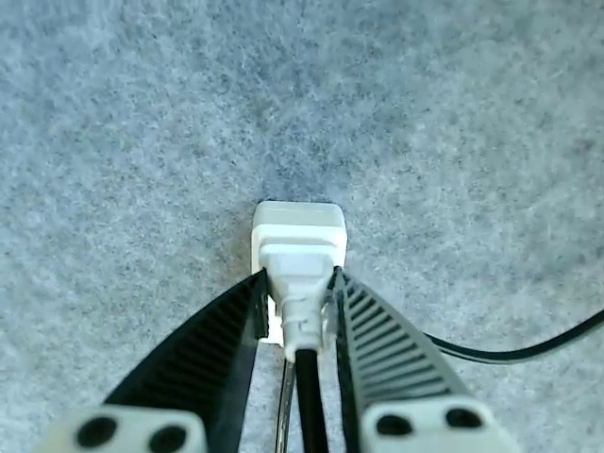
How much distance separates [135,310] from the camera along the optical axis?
165mm

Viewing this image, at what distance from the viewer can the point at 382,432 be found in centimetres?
7.3

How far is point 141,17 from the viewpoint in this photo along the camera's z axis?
121mm

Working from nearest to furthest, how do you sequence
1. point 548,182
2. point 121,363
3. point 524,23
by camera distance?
point 524,23 → point 548,182 → point 121,363

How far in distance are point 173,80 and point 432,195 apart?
92 millimetres

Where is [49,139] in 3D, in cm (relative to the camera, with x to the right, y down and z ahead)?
(-8.0, -2.8, 13.6)

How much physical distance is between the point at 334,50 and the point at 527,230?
9.3 centimetres

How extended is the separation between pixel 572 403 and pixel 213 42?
0.209m

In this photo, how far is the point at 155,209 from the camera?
0.482 feet

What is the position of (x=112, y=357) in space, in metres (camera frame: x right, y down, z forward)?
(-0.077, 0.053, 0.175)

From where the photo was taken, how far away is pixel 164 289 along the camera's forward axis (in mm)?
161

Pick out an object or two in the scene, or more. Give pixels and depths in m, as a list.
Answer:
- grey carpet [471,114]: 0.135 m
- white socket [297,225]: 0.134 m

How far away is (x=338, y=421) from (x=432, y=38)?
160mm

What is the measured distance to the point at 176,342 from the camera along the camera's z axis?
0.096m

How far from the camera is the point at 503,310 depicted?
0.168 metres

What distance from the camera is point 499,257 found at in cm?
15.7

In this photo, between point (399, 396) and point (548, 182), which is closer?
point (399, 396)

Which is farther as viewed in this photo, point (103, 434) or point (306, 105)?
point (306, 105)
